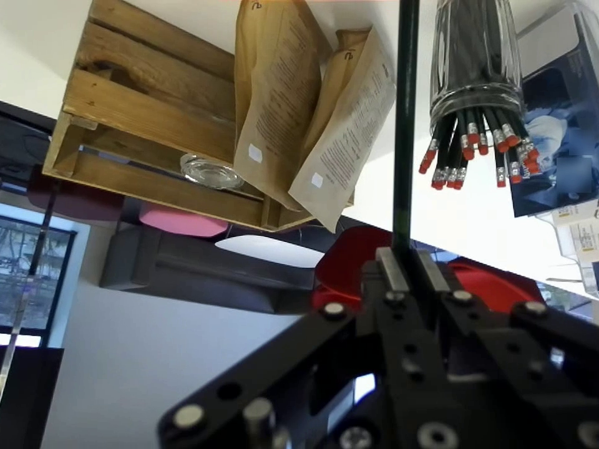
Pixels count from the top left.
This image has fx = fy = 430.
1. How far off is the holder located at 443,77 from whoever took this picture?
about 36.4 centimeters
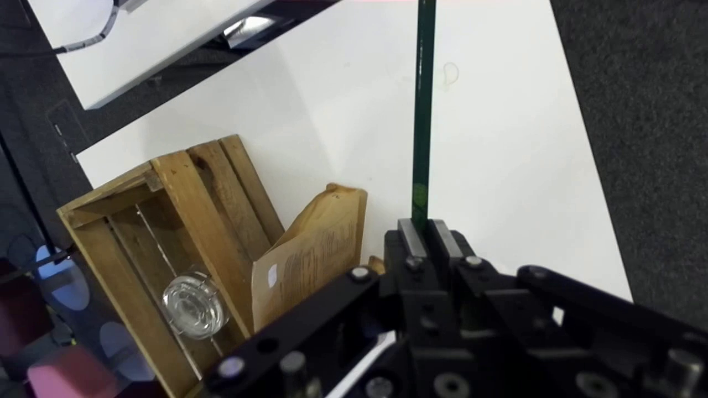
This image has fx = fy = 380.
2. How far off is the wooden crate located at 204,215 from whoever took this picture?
about 43.6 centimeters
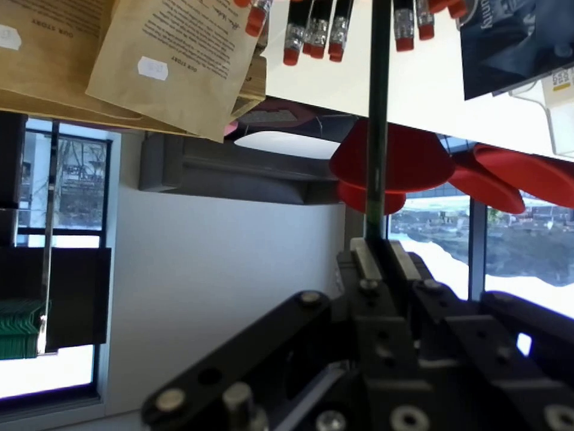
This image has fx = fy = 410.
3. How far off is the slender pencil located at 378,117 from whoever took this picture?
about 16.9 centimeters
